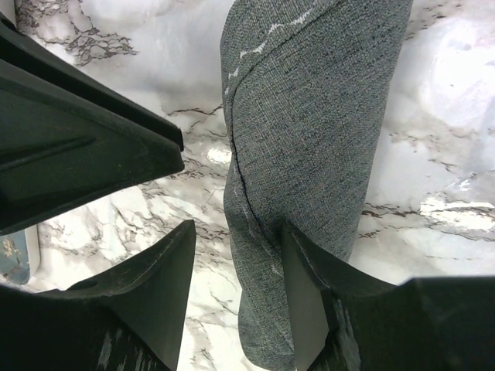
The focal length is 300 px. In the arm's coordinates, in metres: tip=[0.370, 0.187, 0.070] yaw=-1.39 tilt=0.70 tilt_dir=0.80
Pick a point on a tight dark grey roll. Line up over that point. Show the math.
Tight dark grey roll: pixel (308, 66)
Spot straight below the gripper: (239, 225)
Offset right in the picture ~ 0.031 m
Offset up in the picture ~ 0.073 m
Picture right, in the arm's axes = (cos(yaw), sin(yaw)) = (cos(-1.39), sin(-1.39)) = (0.180, -0.984)
Picture up, in the arm's axes = (-sin(yaw), cos(yaw)) = (0.984, 0.180)
Move = offset right * picture right + offset up * picture up = 0.031 * (0.180, -0.984) + 0.073 * (0.984, 0.180) = (0.077, -0.017) m
Target = tip + move = (0.370, 0.187) + (0.077, -0.017) = (0.447, 0.170) m
Distance to move = sqrt(0.077**2 + (-0.017)**2) = 0.079 m
Lined up before moving (within 0.02 m)? 0.079 >= 0.02, so no
